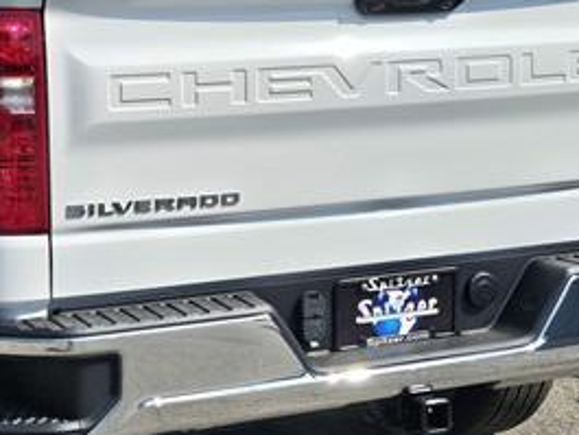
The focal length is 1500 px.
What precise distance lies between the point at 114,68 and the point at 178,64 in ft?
0.50

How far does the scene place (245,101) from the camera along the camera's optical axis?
3494mm

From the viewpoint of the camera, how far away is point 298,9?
3.53m

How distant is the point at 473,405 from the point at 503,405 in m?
0.10

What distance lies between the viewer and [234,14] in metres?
3.44

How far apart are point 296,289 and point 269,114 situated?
434 millimetres

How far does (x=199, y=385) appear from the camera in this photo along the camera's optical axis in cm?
343

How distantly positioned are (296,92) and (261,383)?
688 millimetres

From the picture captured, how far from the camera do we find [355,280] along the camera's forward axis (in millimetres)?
3713

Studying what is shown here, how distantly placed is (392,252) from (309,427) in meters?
1.59

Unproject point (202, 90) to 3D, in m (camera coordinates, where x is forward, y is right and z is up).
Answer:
(3.43, -0.20, 0.29)

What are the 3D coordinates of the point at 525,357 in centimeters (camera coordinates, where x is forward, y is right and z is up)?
(385, 59, -35)

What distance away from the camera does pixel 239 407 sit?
3.48 meters

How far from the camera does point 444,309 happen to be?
3871mm

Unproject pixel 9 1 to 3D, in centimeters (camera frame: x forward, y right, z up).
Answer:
(322, -61, 47)

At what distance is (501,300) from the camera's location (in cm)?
396

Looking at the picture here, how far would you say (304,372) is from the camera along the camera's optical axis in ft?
11.7

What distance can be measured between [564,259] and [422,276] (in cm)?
43
